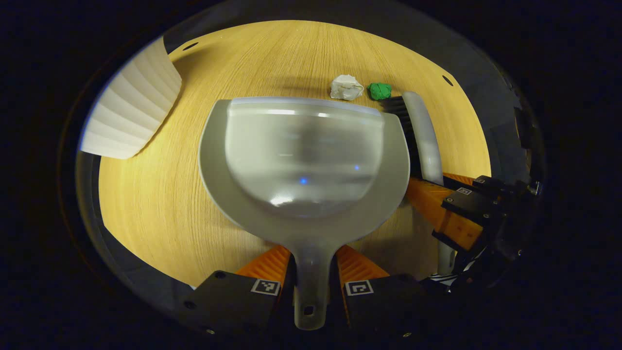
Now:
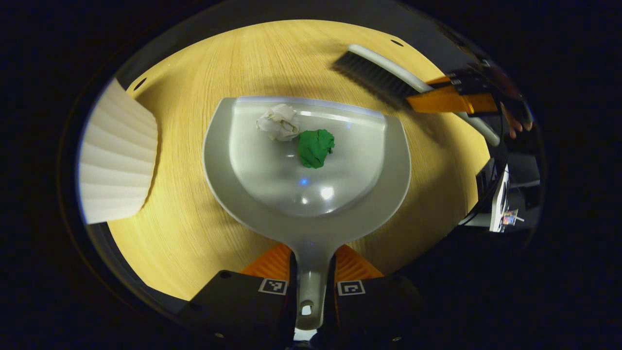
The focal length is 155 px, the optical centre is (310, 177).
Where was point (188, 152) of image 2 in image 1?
[190, 119]
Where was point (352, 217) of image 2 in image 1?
[282, 224]
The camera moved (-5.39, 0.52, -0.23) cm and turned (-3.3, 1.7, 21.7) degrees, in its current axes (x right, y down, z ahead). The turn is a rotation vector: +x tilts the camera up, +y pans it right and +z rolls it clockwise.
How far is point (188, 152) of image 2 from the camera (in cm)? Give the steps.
Same point in image 1: (190, 119)
Lens distortion: too large to triangulate
Depth by eye ≈ 17.3 cm
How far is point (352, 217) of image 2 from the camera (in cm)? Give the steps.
Same point in image 1: (282, 224)
Lens distortion: too large to triangulate
Depth by eye ≈ 14.9 cm
